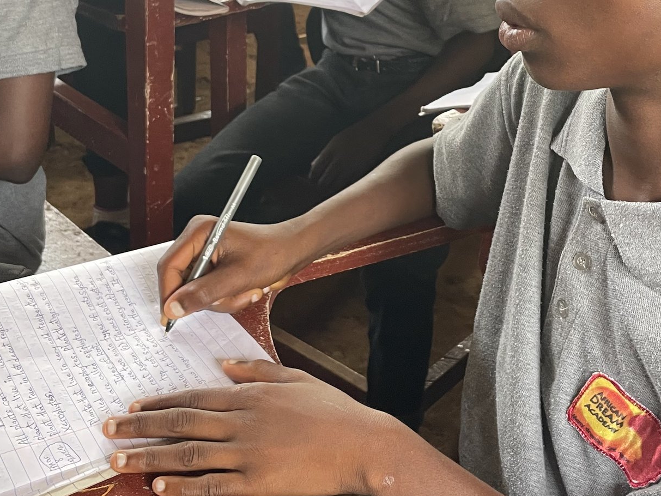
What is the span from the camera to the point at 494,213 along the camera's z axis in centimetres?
113

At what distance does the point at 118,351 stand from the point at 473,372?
35 centimetres

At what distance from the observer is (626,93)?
2.71 feet

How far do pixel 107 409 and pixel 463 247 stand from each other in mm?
1896

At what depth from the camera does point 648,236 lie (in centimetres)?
81

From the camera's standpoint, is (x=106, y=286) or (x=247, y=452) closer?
(x=247, y=452)

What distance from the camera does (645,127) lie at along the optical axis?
0.84 metres

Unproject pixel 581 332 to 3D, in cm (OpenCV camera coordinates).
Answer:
(21, 7, 88)

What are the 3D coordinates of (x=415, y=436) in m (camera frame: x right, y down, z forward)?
(0.07, 0.15, 0.84)

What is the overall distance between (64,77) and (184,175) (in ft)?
2.35

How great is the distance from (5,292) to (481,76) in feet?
3.82

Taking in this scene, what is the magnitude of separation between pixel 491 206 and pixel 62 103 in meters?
0.88

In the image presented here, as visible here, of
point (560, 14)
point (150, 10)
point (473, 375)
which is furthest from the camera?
point (150, 10)

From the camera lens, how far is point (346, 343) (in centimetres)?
221

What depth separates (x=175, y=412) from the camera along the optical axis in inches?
31.8

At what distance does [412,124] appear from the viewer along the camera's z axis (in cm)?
185

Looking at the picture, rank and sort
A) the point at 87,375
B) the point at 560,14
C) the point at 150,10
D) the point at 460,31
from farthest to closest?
the point at 460,31 → the point at 150,10 → the point at 87,375 → the point at 560,14

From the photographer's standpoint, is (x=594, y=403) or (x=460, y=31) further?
(x=460, y=31)

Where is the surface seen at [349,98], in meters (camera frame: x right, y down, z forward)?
(0.04, -0.29, 1.97)

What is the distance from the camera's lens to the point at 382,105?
75.2 inches

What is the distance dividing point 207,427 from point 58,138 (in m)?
2.29

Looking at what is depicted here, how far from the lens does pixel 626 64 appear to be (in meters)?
0.75

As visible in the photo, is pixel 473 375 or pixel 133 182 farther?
pixel 133 182
